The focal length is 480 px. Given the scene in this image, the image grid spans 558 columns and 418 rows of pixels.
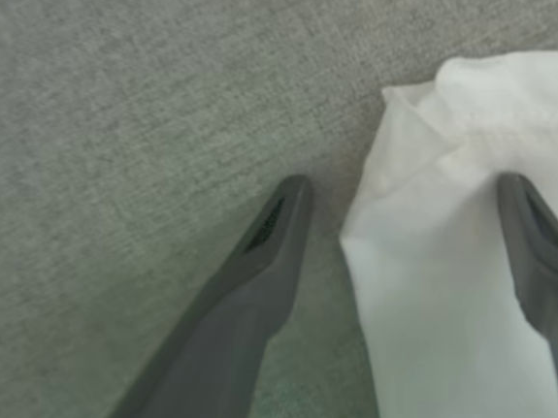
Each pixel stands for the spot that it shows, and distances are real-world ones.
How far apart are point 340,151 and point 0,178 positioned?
0.073 meters

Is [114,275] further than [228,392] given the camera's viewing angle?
Yes

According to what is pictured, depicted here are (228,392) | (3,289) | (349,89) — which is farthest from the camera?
(3,289)

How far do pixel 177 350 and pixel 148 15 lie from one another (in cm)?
6.7

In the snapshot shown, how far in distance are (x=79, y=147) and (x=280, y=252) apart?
0.052 m

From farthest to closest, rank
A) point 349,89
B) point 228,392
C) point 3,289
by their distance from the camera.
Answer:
point 3,289 → point 349,89 → point 228,392

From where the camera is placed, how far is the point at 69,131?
0.109 meters

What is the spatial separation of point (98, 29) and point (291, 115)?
0.140 ft

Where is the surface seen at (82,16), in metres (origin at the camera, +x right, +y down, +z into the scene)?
(-0.040, -0.040, 0.103)

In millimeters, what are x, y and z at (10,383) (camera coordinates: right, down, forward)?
(-59, 39, 123)

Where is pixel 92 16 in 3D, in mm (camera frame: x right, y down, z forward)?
(-38, -40, 102)

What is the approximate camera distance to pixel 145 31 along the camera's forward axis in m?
0.101

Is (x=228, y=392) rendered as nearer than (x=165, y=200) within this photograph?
Yes

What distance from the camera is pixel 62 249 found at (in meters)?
0.115

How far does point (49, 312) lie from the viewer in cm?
11.8

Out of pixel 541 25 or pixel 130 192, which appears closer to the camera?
pixel 541 25

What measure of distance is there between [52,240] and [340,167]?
0.064 m

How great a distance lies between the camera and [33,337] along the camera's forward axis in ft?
0.393

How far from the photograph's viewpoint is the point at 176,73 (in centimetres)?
10.2

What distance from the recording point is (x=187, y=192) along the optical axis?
10.8 centimetres

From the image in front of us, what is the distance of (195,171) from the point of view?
107mm

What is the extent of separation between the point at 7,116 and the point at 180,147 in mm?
36

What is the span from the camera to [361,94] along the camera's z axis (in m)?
0.097
